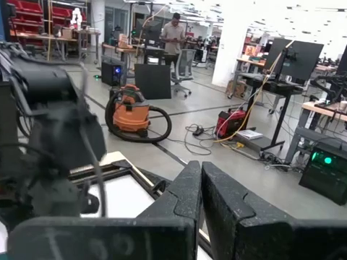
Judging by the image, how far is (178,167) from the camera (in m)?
2.991

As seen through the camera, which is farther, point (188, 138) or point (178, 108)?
point (178, 108)

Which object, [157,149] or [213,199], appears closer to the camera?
[213,199]

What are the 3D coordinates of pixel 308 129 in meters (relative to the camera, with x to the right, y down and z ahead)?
(1.887, -0.004, 3.183)

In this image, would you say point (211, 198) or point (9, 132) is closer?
point (211, 198)

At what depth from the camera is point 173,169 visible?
9.653 feet

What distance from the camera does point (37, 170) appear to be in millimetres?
313

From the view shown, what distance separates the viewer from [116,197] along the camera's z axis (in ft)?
2.704

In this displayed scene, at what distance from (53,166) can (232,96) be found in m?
6.047

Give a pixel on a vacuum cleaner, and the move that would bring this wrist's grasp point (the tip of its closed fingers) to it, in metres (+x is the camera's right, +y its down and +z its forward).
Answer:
(134, 108), offset (-0.591, -0.338, 3.407)

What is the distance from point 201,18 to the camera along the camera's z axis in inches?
236.81

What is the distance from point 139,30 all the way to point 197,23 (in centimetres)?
156.3

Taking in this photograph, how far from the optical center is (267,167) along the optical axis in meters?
3.343

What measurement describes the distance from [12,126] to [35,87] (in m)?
0.342

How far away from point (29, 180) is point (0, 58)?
21.6 cm

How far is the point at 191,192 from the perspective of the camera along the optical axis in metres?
0.073

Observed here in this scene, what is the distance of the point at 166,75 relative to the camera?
16.229 ft

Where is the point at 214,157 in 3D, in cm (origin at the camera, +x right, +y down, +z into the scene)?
(59.0, 40.2, 334.8)
